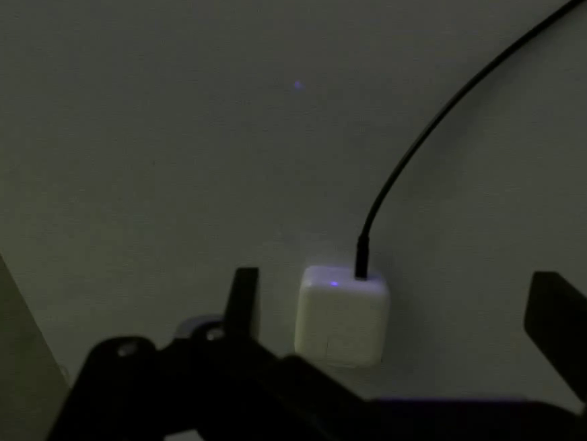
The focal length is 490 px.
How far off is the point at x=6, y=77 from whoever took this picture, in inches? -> 10.2
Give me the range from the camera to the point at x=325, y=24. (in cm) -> 23.8
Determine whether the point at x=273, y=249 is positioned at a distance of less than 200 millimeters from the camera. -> nope
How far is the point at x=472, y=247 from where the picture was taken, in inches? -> 10.0
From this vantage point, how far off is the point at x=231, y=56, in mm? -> 246
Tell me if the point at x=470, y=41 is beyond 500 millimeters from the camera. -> nope
